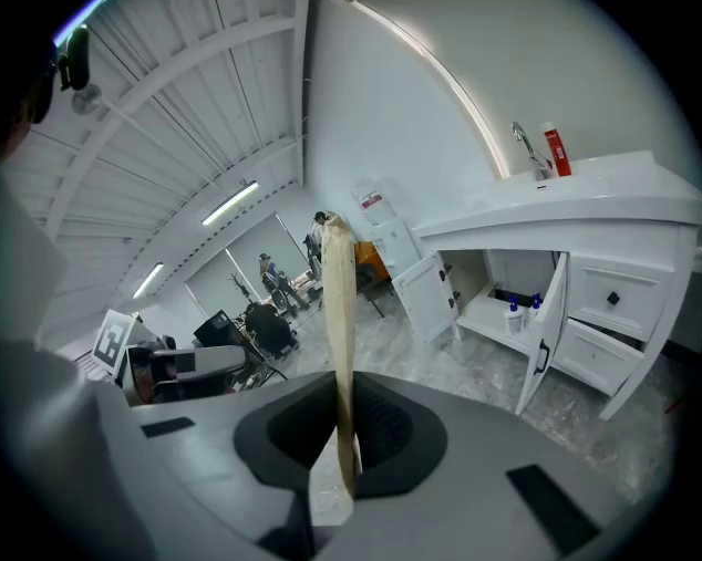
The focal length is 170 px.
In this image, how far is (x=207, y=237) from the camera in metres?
3.435

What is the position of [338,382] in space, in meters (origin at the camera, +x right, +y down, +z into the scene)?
(-0.008, 0.062, 0.093)

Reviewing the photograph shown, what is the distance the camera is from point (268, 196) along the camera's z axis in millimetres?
3835

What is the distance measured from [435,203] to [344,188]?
1.558 metres

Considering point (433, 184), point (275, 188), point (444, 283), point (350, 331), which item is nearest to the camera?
point (350, 331)

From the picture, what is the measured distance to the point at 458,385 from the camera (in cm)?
72.6

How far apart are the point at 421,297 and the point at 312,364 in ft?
4.624

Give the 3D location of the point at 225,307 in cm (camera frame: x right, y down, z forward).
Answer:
(-332.4, 68.2, 379.0)

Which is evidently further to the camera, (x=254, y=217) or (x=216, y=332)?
(x=254, y=217)

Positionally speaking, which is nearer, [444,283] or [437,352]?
[444,283]

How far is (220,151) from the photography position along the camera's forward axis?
1.593 m

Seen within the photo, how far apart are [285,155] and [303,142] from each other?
453 millimetres

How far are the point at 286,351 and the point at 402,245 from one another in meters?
2.082

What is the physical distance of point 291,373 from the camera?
1688 millimetres

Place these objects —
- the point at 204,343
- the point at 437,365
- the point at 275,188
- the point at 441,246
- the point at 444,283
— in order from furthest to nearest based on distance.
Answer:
the point at 275,188
the point at 204,343
the point at 437,365
the point at 444,283
the point at 441,246

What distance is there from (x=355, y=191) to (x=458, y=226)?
4.205ft

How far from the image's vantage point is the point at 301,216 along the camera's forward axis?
13.487 ft

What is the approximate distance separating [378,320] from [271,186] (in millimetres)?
3835

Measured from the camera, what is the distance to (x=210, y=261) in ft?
11.714

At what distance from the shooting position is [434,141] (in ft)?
2.731

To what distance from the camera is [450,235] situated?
2.111 feet

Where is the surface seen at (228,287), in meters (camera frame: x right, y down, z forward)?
(-3.160, 0.151, 3.766)
